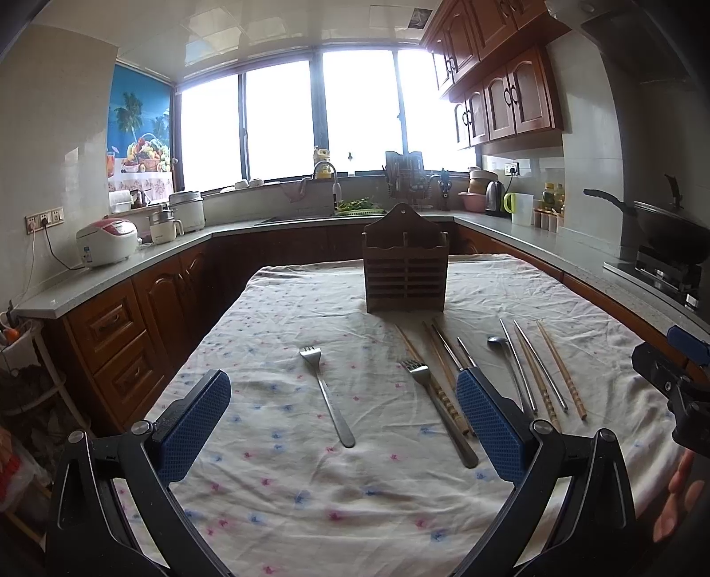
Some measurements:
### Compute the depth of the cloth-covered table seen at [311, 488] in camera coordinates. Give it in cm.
18.0 centimetres

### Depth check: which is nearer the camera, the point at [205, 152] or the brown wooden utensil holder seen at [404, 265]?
the brown wooden utensil holder seen at [404, 265]

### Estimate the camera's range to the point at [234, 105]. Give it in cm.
185.2 centimetres

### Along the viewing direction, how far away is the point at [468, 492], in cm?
15.7 centimetres

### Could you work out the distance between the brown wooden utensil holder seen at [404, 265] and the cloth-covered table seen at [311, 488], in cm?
36.3 centimetres

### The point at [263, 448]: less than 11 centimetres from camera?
nope

